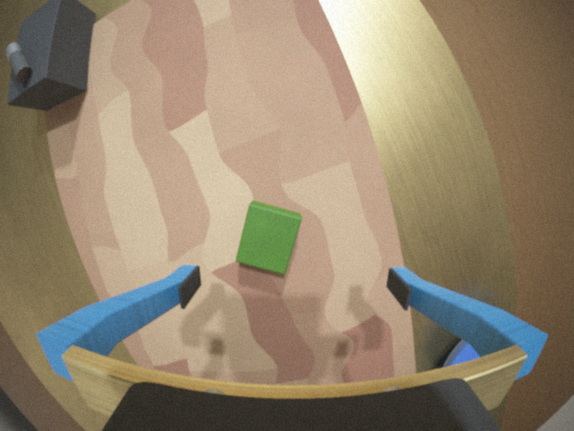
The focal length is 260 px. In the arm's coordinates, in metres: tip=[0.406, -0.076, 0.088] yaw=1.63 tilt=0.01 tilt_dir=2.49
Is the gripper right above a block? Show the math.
Block: pixel (268, 237)
Going straight down, the gripper lands at: (292, 247)
Offset right in the image ≈ -0.016 m
Offset up in the image ≈ 0.007 m
Image right, in the arm's axes = (cos(yaw), sin(yaw)) = (cos(1.63), sin(1.63)) = (-0.059, 0.998)
Image up, in the arm's axes = (-sin(yaw), cos(yaw)) = (-0.998, -0.059)
Move = offset right · image right + offset up · image up = -0.016 · (-0.059, 0.998) + 0.007 · (-0.998, -0.059) = (-0.006, -0.016) m
New position = tip + move = (0.406, -0.076) + (-0.006, -0.016) = (0.400, -0.092) m
Length of the move = √((-0.006)² + (-0.016)²) = 0.017 m
Lined up (within 0.02 m)? 0.017 < 0.02, so yes
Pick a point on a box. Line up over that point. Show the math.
Box: pixel (56, 57)
Going straight down, the gripper lands at: (292, 247)
Offset right in the image ≈ -0.184 m
Offset up in the image ≈ 0.147 m
Image right, in the arm's axes = (cos(yaw), sin(yaw)) = (cos(1.63), sin(1.63)) = (-0.059, 0.998)
Image up, in the arm's axes = (-sin(yaw), cos(yaw)) = (-0.998, -0.059)
Move = offset right · image right + offset up · image up = -0.184 · (-0.059, 0.998) + 0.147 · (-0.998, -0.059) = (-0.136, -0.192) m
New position = tip + move = (0.406, -0.076) + (-0.136, -0.192) = (0.270, -0.268) m
Length of the move = √((-0.136)² + (-0.192)²) = 0.235 m
Already lined up (within 0.02 m)? 0.235 ≥ 0.02, so no
